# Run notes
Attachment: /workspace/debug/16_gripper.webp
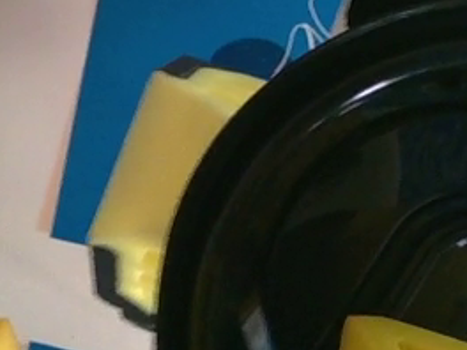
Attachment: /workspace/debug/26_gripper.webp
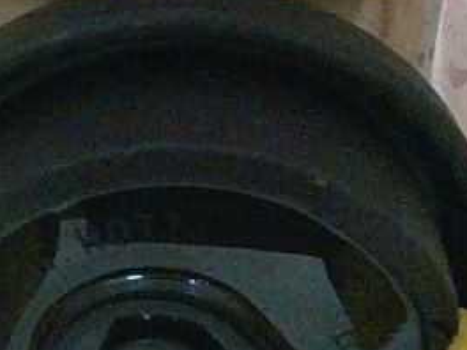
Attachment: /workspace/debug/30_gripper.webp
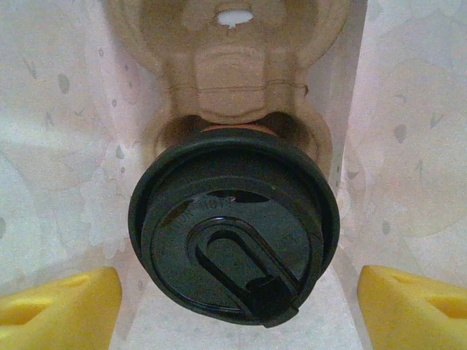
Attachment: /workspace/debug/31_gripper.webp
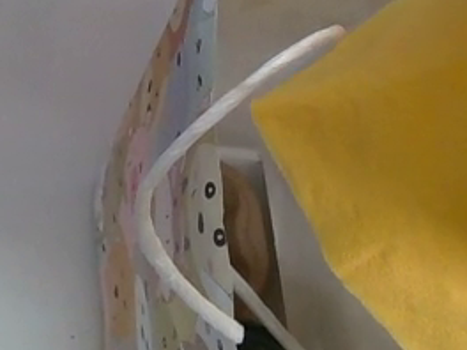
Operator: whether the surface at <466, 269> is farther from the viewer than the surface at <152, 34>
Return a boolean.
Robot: False
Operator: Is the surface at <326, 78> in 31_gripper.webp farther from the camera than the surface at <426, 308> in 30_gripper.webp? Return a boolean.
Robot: True
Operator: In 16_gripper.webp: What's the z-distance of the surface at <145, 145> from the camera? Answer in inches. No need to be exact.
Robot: 5
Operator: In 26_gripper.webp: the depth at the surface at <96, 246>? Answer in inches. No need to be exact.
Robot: 3
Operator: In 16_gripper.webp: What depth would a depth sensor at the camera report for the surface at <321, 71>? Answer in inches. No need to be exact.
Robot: 4
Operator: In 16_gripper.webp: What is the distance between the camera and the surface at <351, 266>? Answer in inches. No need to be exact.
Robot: 4
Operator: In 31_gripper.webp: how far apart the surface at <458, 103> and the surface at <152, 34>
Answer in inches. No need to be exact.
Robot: 15
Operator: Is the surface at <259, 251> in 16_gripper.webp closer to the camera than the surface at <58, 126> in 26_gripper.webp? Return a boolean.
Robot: False
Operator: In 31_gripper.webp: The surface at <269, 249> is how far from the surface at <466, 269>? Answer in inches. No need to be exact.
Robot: 11
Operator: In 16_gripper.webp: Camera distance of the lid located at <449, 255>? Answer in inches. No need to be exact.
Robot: 4
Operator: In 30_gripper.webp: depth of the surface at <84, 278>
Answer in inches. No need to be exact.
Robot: 3
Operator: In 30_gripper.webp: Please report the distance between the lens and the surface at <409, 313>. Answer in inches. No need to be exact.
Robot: 3
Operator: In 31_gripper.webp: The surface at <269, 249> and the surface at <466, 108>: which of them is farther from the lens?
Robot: surface at <269, 249>
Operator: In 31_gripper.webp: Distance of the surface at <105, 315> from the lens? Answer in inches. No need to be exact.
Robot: 17
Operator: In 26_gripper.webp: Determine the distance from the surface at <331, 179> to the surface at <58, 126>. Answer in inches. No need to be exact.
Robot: 1
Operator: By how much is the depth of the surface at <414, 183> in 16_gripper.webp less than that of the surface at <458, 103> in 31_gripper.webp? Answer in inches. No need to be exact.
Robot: 3
